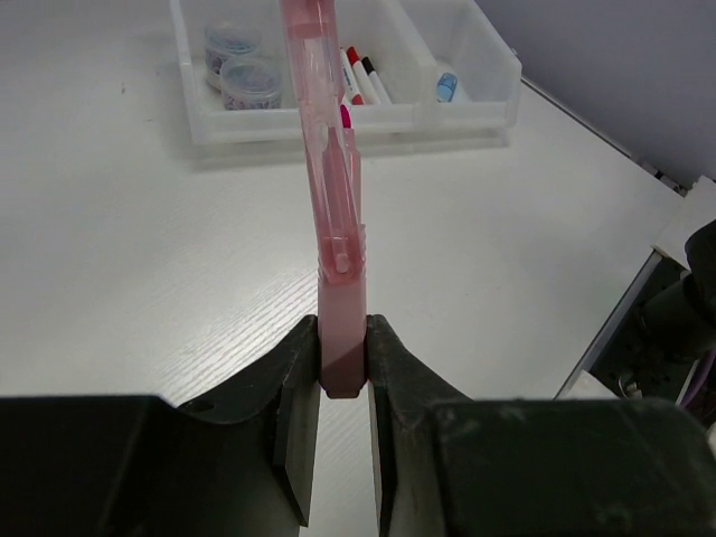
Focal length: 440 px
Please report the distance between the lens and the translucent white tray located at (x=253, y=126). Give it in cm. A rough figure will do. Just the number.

41

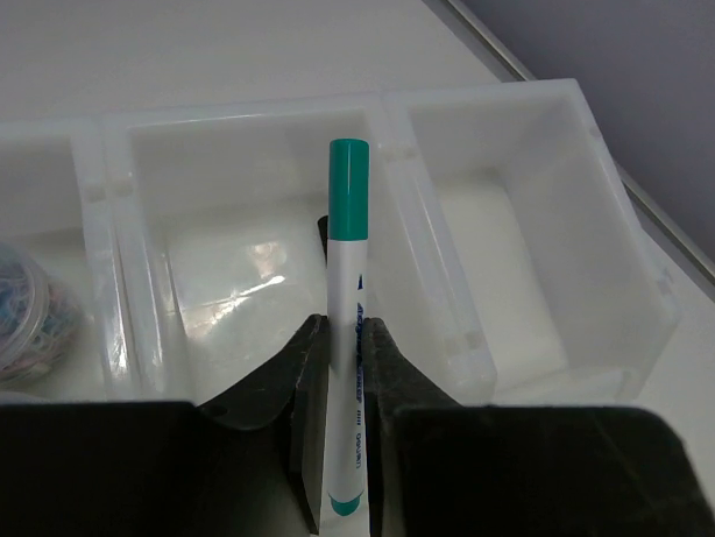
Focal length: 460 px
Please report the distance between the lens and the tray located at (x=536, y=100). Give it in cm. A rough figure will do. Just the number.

24

